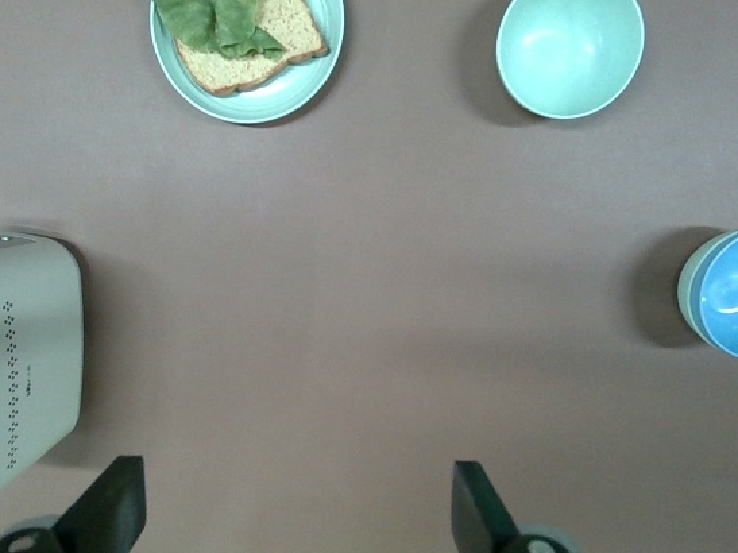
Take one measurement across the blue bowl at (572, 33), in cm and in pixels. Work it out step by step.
Physical size ≈ 13.2 cm
Opposite edges: (497, 42), (642, 42)
Size in the image = 642 − 497 = 145 px
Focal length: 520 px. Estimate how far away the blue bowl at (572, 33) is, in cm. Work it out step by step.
Distance from the camera = focal length × physical size / size in the image = 520 × 13.2 / 145 = 47.3 cm
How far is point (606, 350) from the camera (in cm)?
59.2
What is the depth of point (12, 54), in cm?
56.7
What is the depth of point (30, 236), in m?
0.578
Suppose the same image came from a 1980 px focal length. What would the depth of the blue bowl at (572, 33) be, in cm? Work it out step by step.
Distance from the camera = focal length × physical size / size in the image = 1980 × 13.2 / 145 = 180.2 cm
